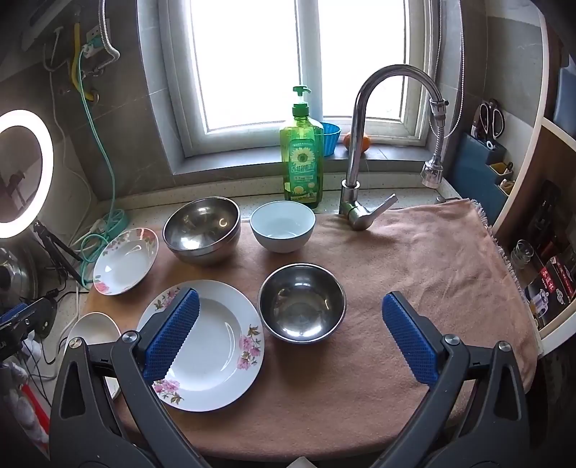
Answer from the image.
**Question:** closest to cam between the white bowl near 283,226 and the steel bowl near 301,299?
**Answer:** steel bowl

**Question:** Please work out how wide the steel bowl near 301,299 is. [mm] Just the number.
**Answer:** 110

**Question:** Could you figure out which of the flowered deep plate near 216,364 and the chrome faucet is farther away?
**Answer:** chrome faucet

